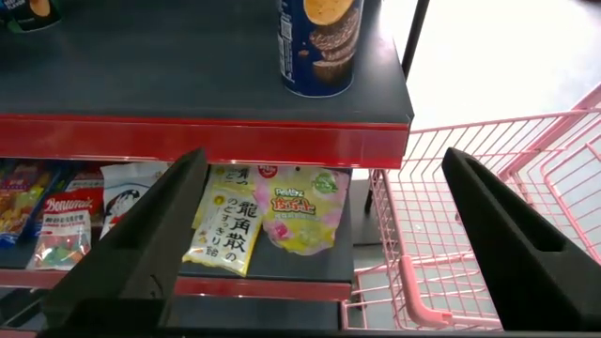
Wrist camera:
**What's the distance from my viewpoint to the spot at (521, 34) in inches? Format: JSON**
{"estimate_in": 88.4}

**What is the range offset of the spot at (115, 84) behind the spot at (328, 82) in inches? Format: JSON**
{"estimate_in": 1.5}

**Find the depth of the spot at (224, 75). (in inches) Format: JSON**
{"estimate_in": 11.3}

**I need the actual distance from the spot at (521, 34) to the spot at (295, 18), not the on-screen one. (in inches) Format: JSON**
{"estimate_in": 109.1}

